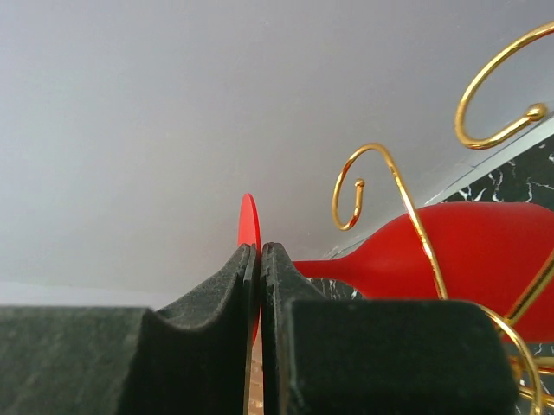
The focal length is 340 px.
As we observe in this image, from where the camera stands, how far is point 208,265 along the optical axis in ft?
2.67

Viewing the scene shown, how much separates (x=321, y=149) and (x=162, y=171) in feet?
0.78

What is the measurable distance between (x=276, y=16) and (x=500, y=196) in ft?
1.20

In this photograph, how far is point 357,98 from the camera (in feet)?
1.32

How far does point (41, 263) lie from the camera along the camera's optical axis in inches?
29.69

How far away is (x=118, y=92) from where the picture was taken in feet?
1.26

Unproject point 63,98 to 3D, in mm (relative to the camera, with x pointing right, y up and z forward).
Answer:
(-246, 129, 388)

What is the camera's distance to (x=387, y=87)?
39.2cm

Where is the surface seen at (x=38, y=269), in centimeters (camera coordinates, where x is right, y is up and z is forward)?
(-55.3, -13.6, 77.9)

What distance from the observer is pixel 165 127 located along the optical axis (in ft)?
1.42

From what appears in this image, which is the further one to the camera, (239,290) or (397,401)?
(239,290)

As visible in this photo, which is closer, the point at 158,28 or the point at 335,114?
the point at 158,28

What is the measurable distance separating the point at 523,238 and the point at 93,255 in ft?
2.55

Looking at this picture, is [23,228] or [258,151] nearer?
[258,151]

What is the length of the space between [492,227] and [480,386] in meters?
0.16

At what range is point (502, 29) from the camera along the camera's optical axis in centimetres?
33.8

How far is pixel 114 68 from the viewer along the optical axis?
358 millimetres
